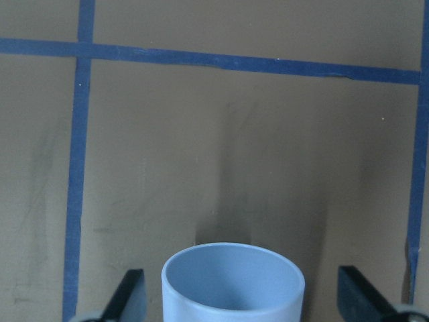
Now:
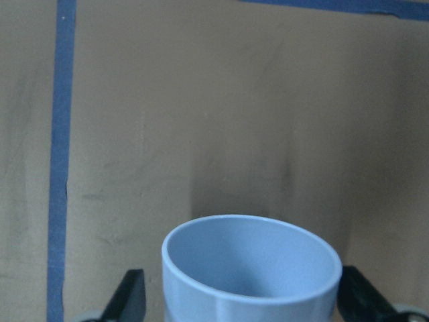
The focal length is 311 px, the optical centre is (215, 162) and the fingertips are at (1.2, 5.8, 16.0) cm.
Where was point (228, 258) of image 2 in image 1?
[217, 280]
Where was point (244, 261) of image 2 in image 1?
[231, 282]
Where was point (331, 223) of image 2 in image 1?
[303, 248]
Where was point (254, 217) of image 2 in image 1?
[237, 244]
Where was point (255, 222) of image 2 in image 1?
[238, 248]
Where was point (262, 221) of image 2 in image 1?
[244, 247]
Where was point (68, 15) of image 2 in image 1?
[83, 83]
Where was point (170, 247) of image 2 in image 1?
[168, 271]
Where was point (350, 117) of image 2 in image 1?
[314, 159]
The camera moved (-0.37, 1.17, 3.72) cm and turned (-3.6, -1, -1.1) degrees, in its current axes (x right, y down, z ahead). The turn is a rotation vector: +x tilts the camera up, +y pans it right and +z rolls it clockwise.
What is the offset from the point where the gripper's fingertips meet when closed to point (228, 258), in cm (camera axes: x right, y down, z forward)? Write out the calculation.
Same point in image 1: (217, 280)
Lens distortion: small
With the camera's turn undone = (217, 280) rotated by (3.6, 1, 1.1) degrees = (220, 258)
Shift in x = 220 - 228 = -8 px, too small to triangulate
Estimated depth: about 17.1 cm
Right of the camera = (x - centre x) * depth / focal length = (228 - 215) * 17.1 / 311 = 0.7 cm
Down from the camera = (y - centre y) * depth / focal length = (258 - 162) * 17.1 / 311 = 5.3 cm
Offset = (right, down, depth) - fingertips = (0.7, 5.3, 17.1) - (1.2, 5.8, 16.0) = (-0.5, -0.5, 1.1) cm
Would the fingertips close on that exact spot? maybe
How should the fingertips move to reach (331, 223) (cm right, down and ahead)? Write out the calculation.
Same point in image 1: (303, 248)
Lens distortion: small
With the camera's turn undone = (303, 248) rotated by (3.6, 1, 1.1) degrees = (306, 229)
Shift in x = 306 - 331 = -25 px
Pixels from centre = 306 - 215 = 91 px
Depth = (focal length * move right - pixels from centre * move ahead) / shift = (311 * (-0.37) - 91 * 3.72) / (-25) = (-115.07 - 338.52) / (-25) = -453.59 / (-25) = 18.1 cm
Right of the camera = (x - centre x) * depth / focal length = (331 - 215) * 18.1 / 311 = 6.8 cm
Down from the camera = (y - centre y) * depth / focal length = (223 - 162) * 18.1 / 311 = 3.6 cm
Offset = (right, down, depth) - fingertips = (6.8, 3.6, 18.1) - (1.2, 5.8, 16.0) = (5.6, -2.2, 2.1) cm
Would the fingertips close on that exact spot? no
